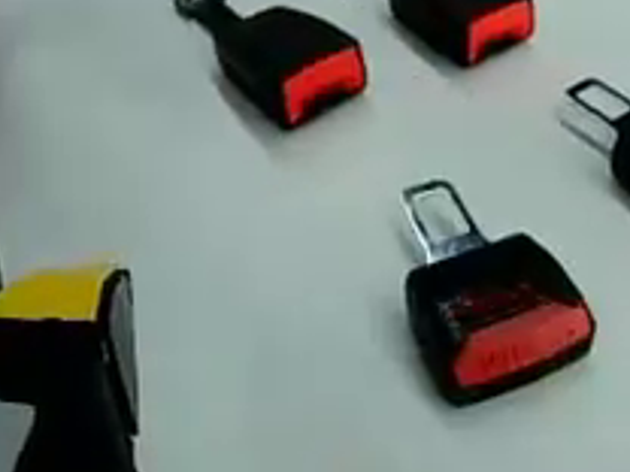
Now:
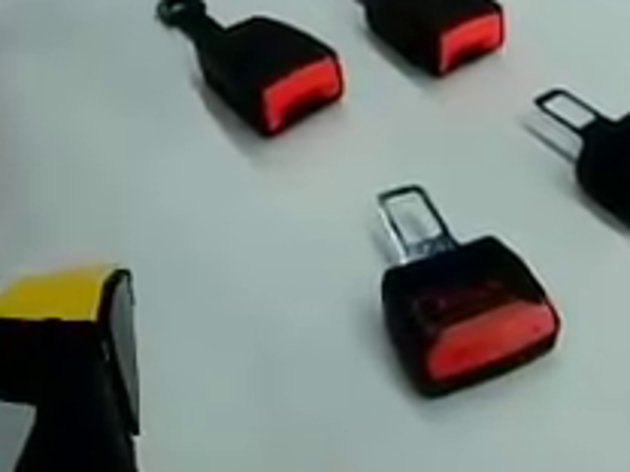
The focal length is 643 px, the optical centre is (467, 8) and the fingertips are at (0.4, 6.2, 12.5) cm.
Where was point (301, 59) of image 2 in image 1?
[323, 49]
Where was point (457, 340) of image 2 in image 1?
[486, 345]
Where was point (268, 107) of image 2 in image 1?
[288, 99]
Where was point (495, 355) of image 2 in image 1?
[527, 361]
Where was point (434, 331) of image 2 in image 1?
[462, 335]
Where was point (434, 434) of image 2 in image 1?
[461, 442]
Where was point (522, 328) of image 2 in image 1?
[555, 332]
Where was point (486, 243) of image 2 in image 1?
[517, 241]
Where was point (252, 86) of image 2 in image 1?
[272, 78]
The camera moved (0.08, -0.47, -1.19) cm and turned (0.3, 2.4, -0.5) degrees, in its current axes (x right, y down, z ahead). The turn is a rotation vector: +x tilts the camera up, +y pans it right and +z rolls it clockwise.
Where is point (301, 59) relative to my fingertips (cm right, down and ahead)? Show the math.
Same point in image 1: (323, 49)
Lens distortion: small
With the camera's turn undone = (323, 49) rotated by (-0.3, -2.4, 0.5) degrees = (294, 51)
Parallax in y = 51 − 59 = -8 px, too small to triangulate
Depth by eye ≈ 30.9 cm
Right of the camera ≈ -8.2 cm
Down from the camera ≈ 2.5 cm
Offset = (right, down, depth) − fingertips = (-8.2, 2.5, 30.9) − (0.4, 6.2, 12.5) = (-8.6, -3.7, 18.4) cm
Would closing now pinch that exact spot? no
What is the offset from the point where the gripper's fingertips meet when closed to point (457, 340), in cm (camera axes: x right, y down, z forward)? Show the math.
Same point in image 1: (486, 345)
Lens distortion: too large to triangulate
Depth by eye ≈ 18.9 cm
Right of the camera ≈ -0.3 cm
Down from the camera ≈ 10.8 cm
Offset = (right, down, depth) − fingertips = (-0.3, 10.8, 18.9) − (0.4, 6.2, 12.5) = (-0.7, 4.6, 6.4) cm
Would closing now pinch that exact spot? no
